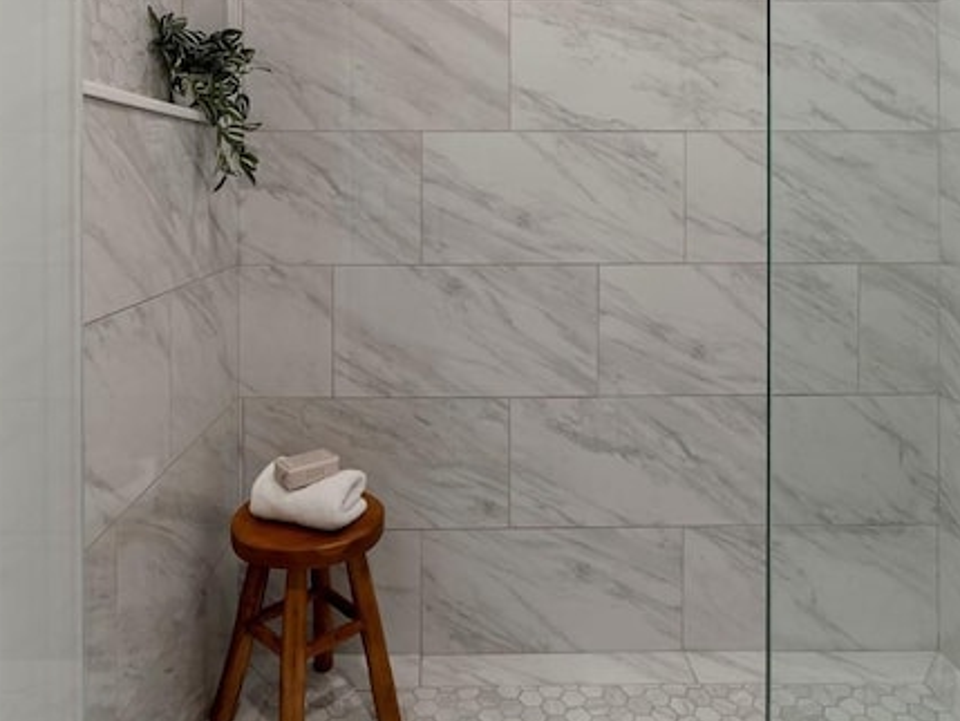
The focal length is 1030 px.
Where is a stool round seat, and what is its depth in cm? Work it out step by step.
Pixel: (303, 540)
Opposite edges: (231, 542), (381, 534)
Size in pixels = sqrt((381 - 231)**2 + (542 - 534)**2) = 150 px
True size ~ 24.7 cm
Depth = focal length * true size / size in pixels = 1030 * 24.7 / 150 = 169.6 cm
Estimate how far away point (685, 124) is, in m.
2.015
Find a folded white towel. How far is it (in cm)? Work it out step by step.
Pixel: (309, 500)
Opposite edges: (249, 500), (365, 502)
Size in pixels = sqrt((365 - 249)**2 + (502 - 500)**2) = 116 px
True size ~ 19.6 cm
Depth = focal length * true size / size in pixels = 1030 * 19.6 / 116 = 174.0 cm
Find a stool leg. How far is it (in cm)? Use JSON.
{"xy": [374, 645], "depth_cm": 179.5}
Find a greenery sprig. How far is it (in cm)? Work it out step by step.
Pixel: (211, 86)
Opposite edges: (168, 12), (253, 180)
Size in pixels = sqrt((253 - 168)**2 + (180 - 12)**2) = 188 px
True size ~ 32.4 cm
Depth = focal length * true size / size in pixels = 1030 * 32.4 / 188 = 177.5 cm
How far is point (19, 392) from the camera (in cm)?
110.9
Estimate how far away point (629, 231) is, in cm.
202.3
